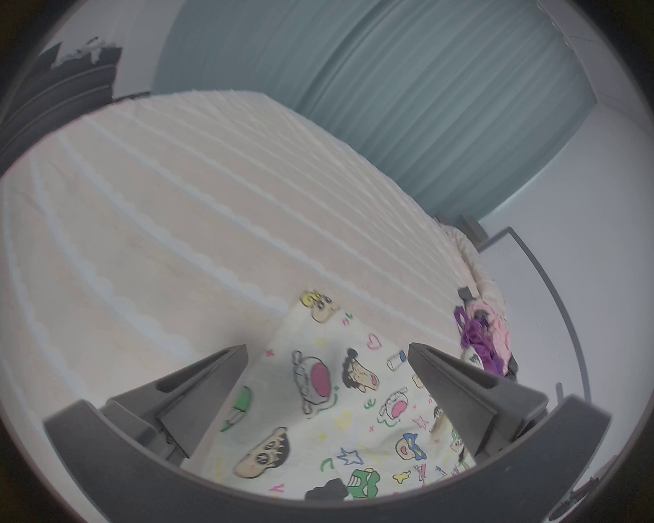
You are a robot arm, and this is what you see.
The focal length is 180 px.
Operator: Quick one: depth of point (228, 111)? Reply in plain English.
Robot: Point (228, 111) has a depth from the camera of 38.4 cm.
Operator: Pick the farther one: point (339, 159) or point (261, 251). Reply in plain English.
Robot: As for point (339, 159) and point (261, 251), the farther away is point (339, 159).
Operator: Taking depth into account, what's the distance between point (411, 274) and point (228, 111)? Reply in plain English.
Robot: The segment joining point (411, 274) and point (228, 111) has a length of 68.8 cm.
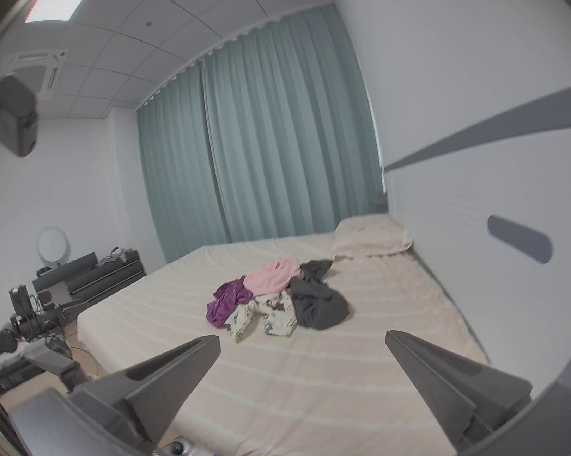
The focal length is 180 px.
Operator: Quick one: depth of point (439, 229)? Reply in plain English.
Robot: Point (439, 229) has a depth from the camera of 45.2 cm.
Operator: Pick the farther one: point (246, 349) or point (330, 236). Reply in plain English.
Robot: As for point (246, 349) and point (330, 236), the farther away is point (330, 236).
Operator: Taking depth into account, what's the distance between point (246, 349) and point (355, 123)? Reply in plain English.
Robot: The segment joining point (246, 349) and point (355, 123) has a length of 186.0 cm.
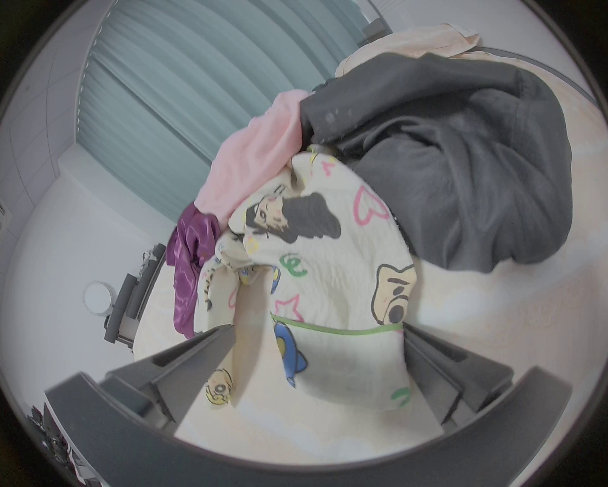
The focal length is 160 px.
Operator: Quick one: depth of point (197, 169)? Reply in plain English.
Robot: Point (197, 169) has a depth from the camera of 149.6 cm.
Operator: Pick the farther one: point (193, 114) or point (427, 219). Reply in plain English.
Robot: As for point (193, 114) and point (427, 219), the farther away is point (193, 114).
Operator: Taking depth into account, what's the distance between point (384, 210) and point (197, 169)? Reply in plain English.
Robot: The segment joining point (384, 210) and point (197, 169) has a length of 200.7 cm.
